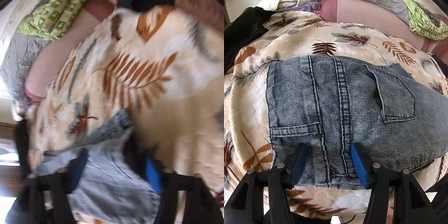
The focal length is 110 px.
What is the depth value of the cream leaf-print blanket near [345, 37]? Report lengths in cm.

About 28.8 cm from the camera.

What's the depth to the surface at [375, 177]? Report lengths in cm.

Estimated at 6.2 cm.

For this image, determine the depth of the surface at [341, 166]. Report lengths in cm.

Roughly 10.7 cm from the viewpoint.

